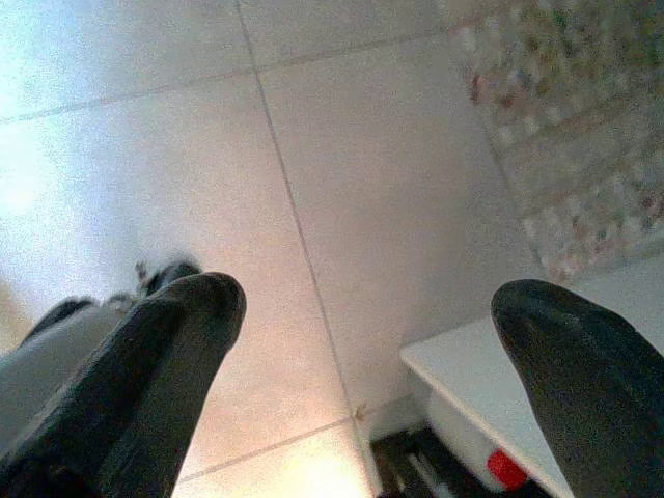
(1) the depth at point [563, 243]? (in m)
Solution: Point [563, 243] sits about 0.786 meters away.
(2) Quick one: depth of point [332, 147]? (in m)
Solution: 0.668 meters or so.
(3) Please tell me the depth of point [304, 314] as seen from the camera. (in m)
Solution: Its depth is about 0.676 meters.
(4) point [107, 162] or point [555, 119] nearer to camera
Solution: Point [107, 162] is nearer.
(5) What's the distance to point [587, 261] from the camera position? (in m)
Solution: Roughly 0.800 meters.
